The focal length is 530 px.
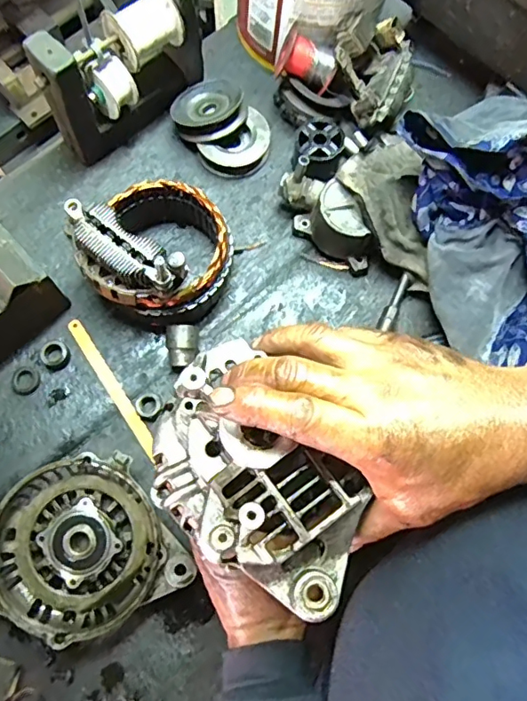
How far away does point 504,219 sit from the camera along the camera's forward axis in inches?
18.36

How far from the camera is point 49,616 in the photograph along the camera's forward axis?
43.8 cm

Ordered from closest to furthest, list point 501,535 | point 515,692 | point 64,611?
point 515,692 < point 501,535 < point 64,611

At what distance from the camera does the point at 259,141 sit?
0.569 meters

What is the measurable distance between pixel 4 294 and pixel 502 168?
43.4cm

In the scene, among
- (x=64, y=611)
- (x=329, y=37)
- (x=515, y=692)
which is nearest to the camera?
(x=515, y=692)

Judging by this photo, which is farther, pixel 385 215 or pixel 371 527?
pixel 385 215

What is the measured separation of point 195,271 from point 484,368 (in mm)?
333

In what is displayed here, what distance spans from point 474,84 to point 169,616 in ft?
2.149

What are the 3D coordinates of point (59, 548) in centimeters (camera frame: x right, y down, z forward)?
(-17.6, 17.2, 45.0)

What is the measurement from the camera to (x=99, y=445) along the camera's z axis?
48.9 centimetres

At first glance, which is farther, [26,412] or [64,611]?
[26,412]

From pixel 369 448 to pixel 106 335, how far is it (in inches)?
13.38

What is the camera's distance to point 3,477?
0.476 m

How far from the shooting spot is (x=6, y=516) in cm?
44.9

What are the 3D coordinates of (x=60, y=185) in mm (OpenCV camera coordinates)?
(-219, -179, 559)

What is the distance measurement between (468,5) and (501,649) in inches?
22.45

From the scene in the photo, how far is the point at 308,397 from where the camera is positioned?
26.1 centimetres

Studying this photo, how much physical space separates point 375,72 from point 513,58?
0.440 ft

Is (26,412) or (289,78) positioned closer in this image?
(26,412)

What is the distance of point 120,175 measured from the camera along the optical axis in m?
0.568

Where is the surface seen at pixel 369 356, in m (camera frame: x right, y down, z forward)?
(0.057, 0.003, 0.286)

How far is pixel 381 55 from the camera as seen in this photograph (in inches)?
22.22
